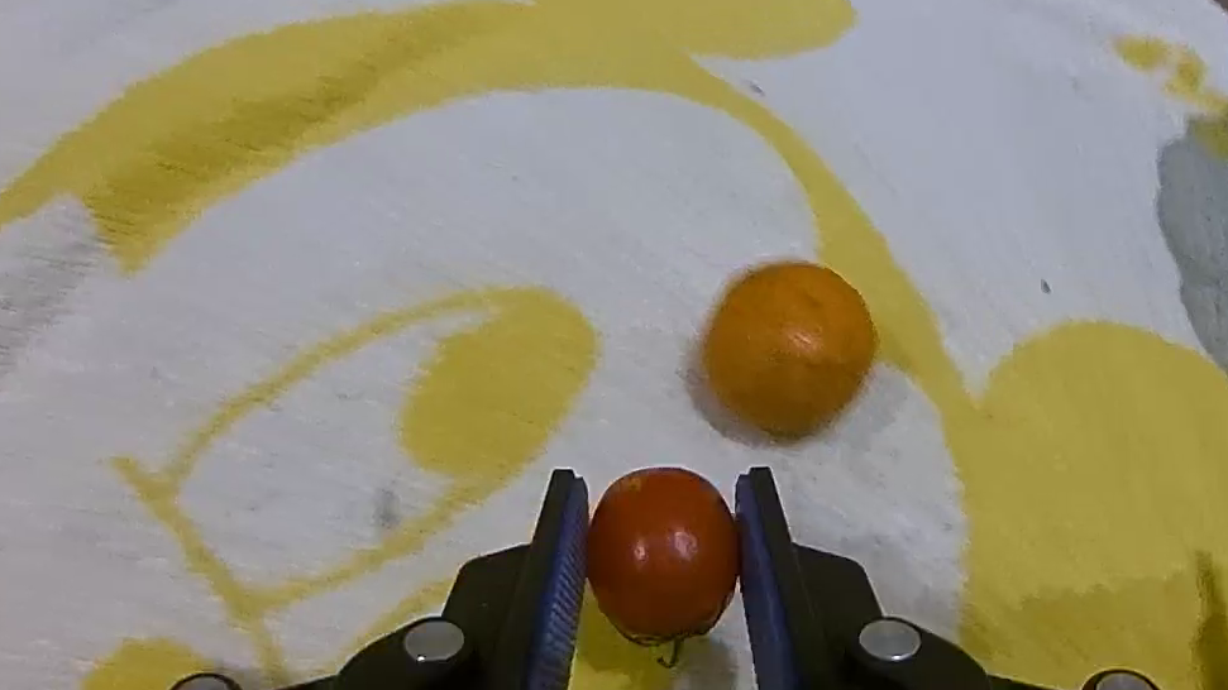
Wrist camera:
distance between the orange seen at (788, 346) and the small red tomato seen at (664, 549)	0.065 m
camera-to-orange distance	0.162 m
gripper opening for the orange	0.037 m
lens-to-small red tomato distance	0.108 m
